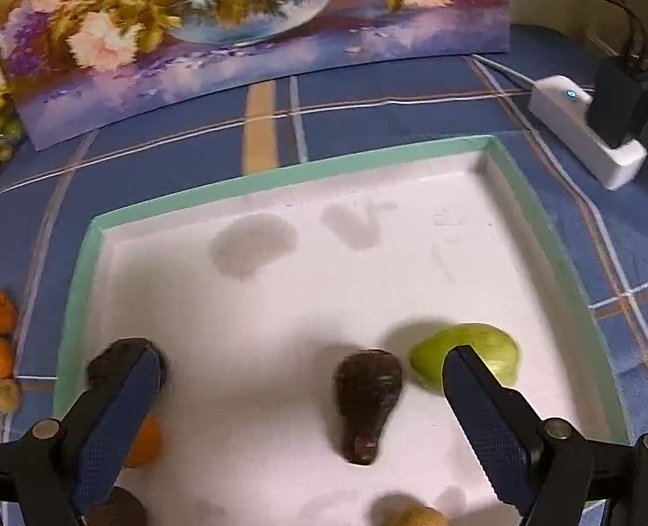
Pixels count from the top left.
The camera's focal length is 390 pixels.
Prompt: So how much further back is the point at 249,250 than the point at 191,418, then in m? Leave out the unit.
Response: 0.054

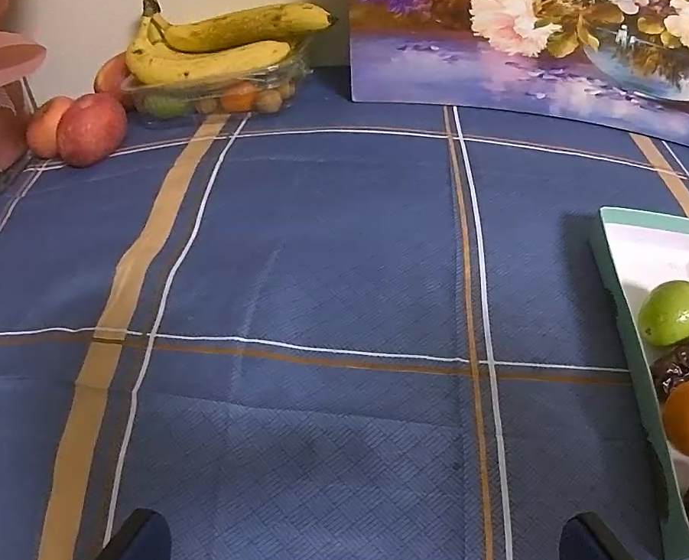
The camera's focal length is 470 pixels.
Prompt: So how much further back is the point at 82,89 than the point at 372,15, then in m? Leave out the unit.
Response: 0.119

